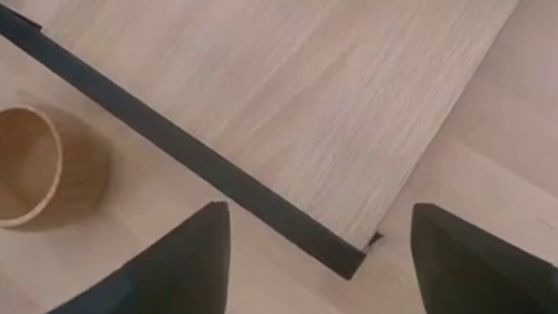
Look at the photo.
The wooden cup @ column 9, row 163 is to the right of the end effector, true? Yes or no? no
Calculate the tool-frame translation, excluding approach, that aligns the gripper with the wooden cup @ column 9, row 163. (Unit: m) 0.226 m left, 0.095 m down
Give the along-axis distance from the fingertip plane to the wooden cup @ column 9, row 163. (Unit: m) around 0.263 m
